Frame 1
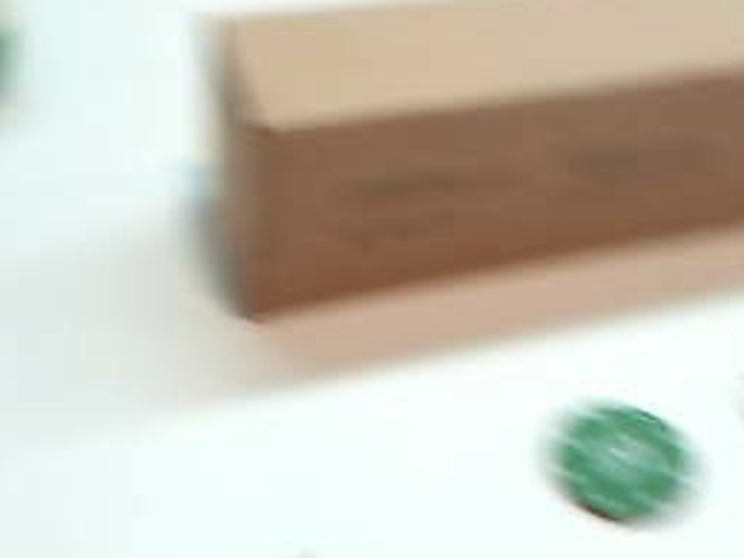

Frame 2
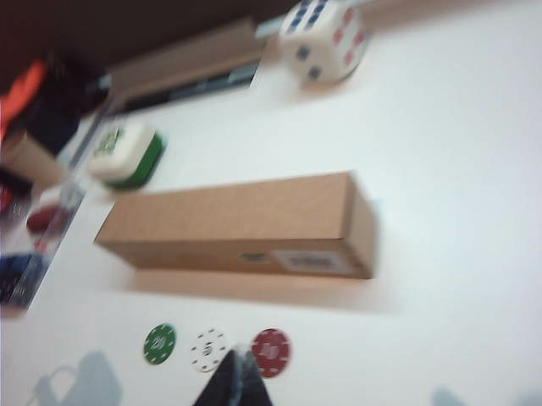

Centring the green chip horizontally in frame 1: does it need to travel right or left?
left

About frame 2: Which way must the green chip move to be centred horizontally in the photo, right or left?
right

